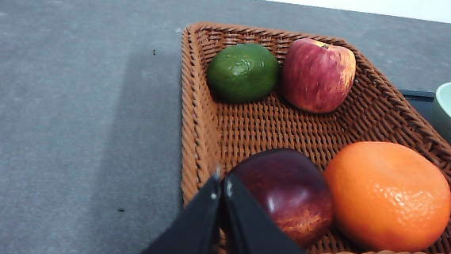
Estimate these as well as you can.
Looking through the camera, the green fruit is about 13.2 inches away.
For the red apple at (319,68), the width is 2.6 inches.
